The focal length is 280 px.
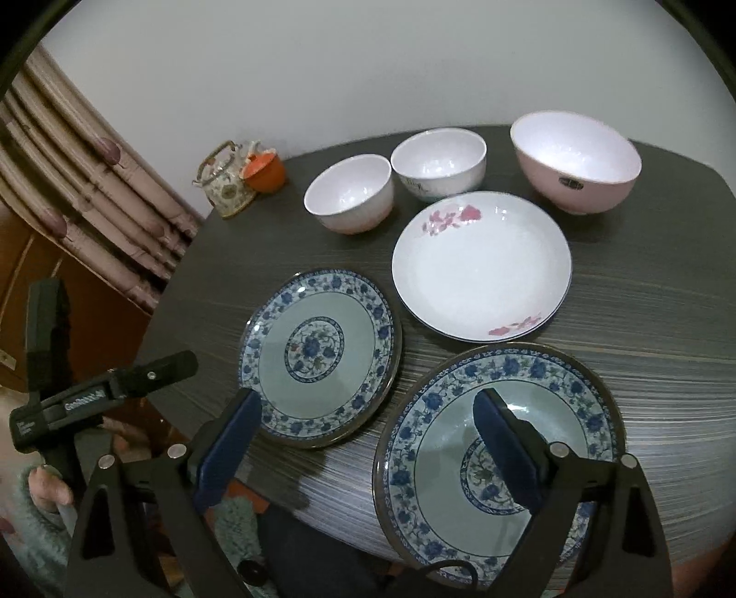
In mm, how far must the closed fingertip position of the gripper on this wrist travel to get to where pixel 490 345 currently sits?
116

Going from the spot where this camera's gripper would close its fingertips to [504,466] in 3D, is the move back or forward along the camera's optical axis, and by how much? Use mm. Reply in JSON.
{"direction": "back", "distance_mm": 51}

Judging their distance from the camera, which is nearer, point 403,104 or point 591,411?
point 591,411

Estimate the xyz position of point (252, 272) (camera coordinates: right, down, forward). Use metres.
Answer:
(-0.174, -0.059, 0.403)

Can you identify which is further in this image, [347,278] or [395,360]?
[347,278]

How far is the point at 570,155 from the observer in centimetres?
23.3

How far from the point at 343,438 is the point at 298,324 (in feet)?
0.443

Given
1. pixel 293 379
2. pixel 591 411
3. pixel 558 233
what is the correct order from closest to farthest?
pixel 591 411, pixel 558 233, pixel 293 379

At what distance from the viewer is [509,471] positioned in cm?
7.4

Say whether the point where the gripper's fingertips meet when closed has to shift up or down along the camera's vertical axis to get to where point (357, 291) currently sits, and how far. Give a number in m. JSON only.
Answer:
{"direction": "up", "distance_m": 0.057}

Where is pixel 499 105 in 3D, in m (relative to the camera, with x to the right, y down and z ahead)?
(0.213, -0.331, 0.330)

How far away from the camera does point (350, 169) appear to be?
1.123 feet

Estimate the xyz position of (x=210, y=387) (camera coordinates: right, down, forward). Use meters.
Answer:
(-0.209, 0.102, 0.327)

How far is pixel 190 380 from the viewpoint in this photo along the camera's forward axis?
1.144 feet

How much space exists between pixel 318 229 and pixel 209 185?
0.313 m

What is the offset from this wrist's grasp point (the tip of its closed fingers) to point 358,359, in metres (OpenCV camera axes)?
(-0.009, 0.008, 0.128)

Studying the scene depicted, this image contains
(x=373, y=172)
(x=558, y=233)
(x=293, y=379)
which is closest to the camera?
(x=558, y=233)

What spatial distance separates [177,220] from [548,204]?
1102 mm

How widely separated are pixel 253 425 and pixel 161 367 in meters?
0.095

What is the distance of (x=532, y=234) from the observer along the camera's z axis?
236 millimetres

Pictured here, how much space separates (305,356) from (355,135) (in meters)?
0.442

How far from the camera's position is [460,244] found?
27.5 centimetres

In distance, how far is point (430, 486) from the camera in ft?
0.593

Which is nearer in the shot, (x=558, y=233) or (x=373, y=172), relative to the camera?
(x=558, y=233)

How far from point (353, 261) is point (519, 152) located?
8.71 inches

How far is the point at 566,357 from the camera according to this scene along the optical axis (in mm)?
169

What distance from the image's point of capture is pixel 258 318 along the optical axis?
32.0 centimetres
